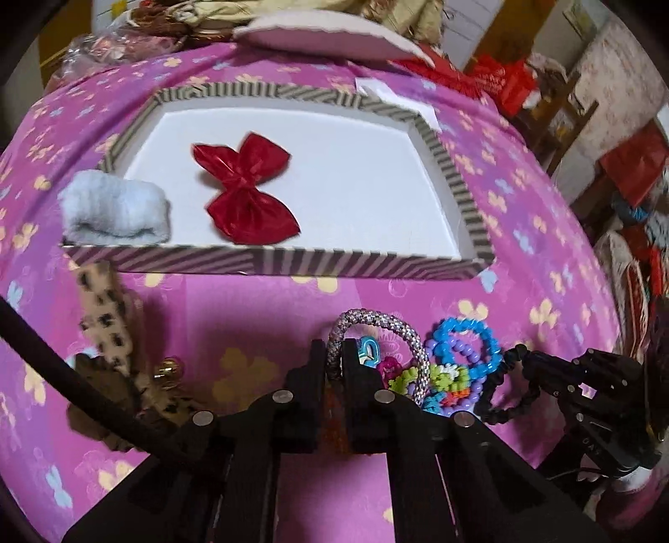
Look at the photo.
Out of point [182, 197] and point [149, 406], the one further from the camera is point [182, 197].
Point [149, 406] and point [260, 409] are 7.7 centimetres apart.
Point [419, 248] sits 21.1 centimetres from the camera.
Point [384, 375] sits 15.1 centimetres from the camera.
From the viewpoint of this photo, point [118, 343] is 8.5 centimetres away.
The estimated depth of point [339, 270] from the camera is 16.7 centimetres.
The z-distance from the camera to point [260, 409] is 7.3 centimetres.
